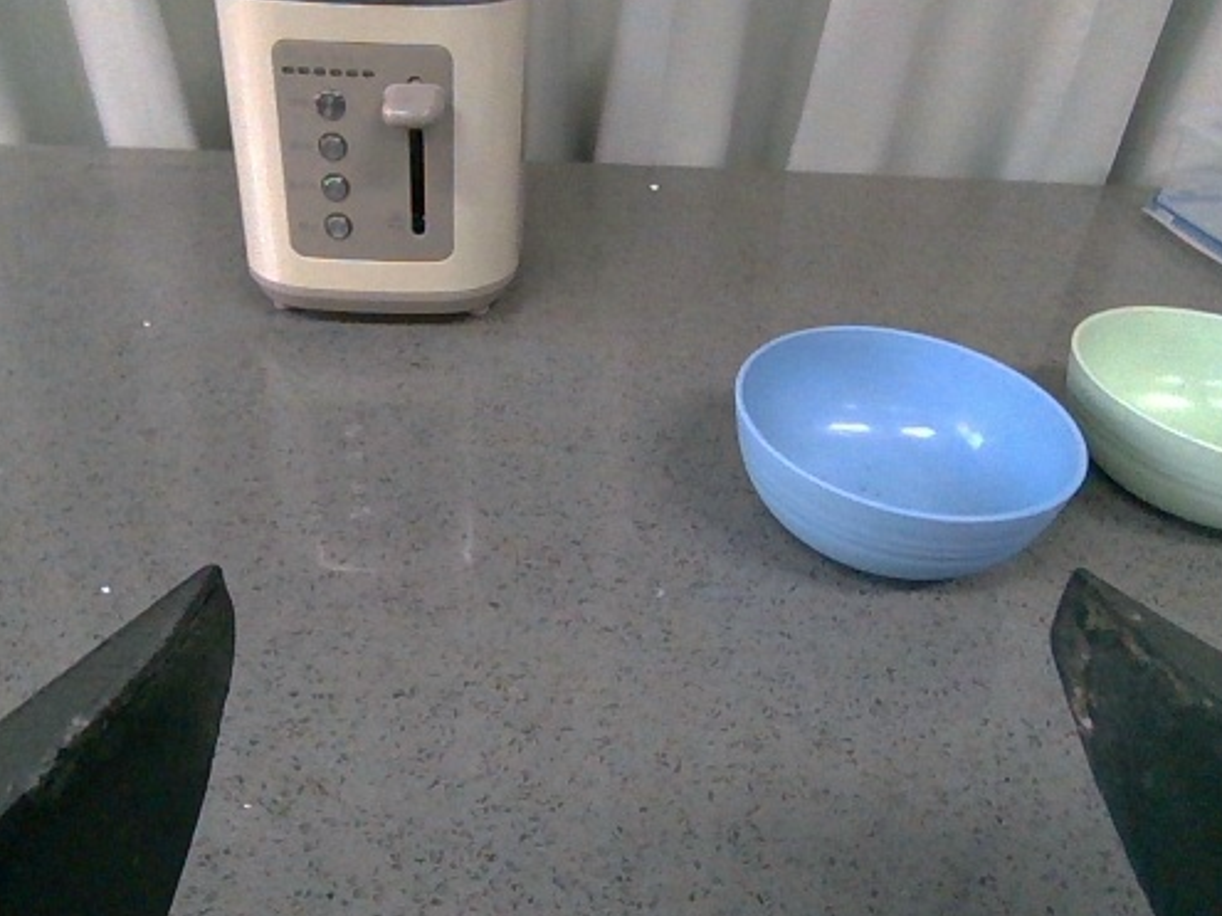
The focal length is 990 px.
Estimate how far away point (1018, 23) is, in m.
0.728
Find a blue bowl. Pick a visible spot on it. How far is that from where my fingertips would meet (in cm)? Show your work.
Where the fingertips would meet: pixel (628, 604), depth ≈ 10.2 cm
Blue bowl: pixel (897, 445), depth ≈ 43.9 cm
Forward = object depth - fingertip depth = 43.9 - 10.2 = 33.7 cm
Right of the fingertips ≈ 14.9 cm
Down from the fingertips ≈ 0.0 cm
Distance = √(forward² + right² + down²) = √(33.7² + 14.9² + 0.0²) = 36.8 cm
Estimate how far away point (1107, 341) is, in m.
0.462
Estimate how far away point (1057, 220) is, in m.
0.719
